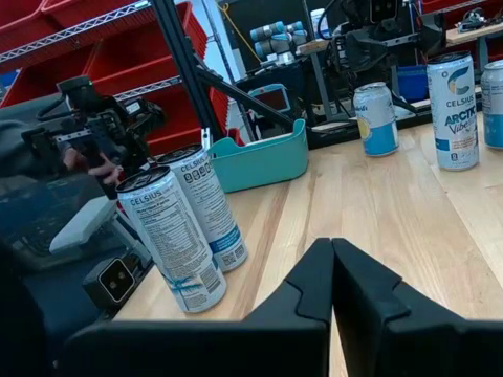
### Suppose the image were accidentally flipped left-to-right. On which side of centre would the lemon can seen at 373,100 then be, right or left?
left

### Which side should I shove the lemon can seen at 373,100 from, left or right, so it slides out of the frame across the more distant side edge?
right

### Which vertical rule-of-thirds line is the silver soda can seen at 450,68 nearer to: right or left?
right

